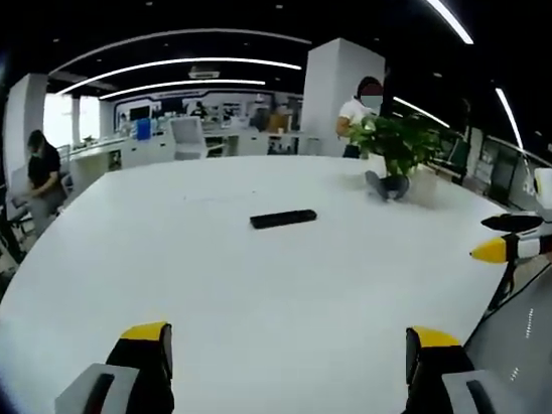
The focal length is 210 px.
(1) closest to cam between the surface at (301, 258) and the surface at (164, 331)?
Solution: the surface at (164, 331)
(2) Give me the range from the camera to the surface at (446, 238).
Solution: 41.8 centimeters
(3) So which is further, the surface at (322, 99) or the surface at (109, 247)?
Solution: the surface at (322, 99)
(4) In this picture, how far from the camera is the surface at (380, 295)?
Solution: 26.2 centimeters
(5) Camera distance of the surface at (233, 233)?
Solution: 40.7 centimeters
(6) How much is the distance from the surface at (446, 238) to the surface at (380, 295)?
Solution: 33.5 centimeters
